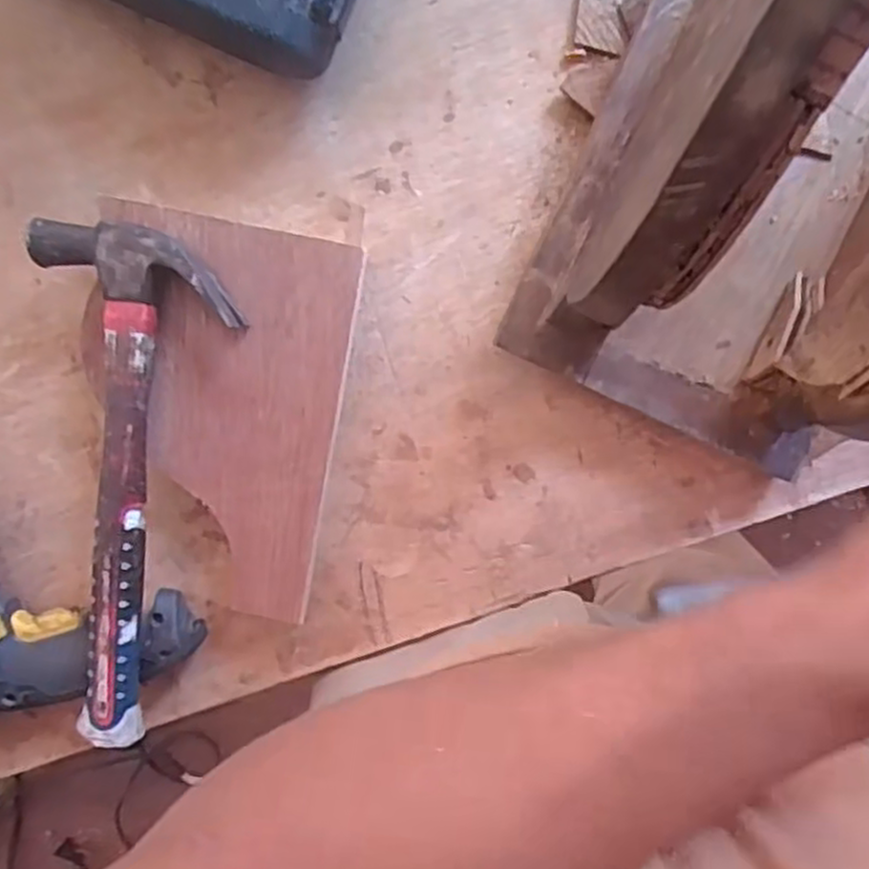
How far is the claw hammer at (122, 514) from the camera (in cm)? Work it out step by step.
Edges: (83, 225), (139, 741)
Physical span across the line of sight ≈ 32.3 cm
Span in pixels = √((139 - 83)² + (741 - 225)²) = 519 px
Focal length ≈ 760 px
Depth = focal length · physical span / span in pixels = 760 · 32.3 / 519 = 47.3 cm
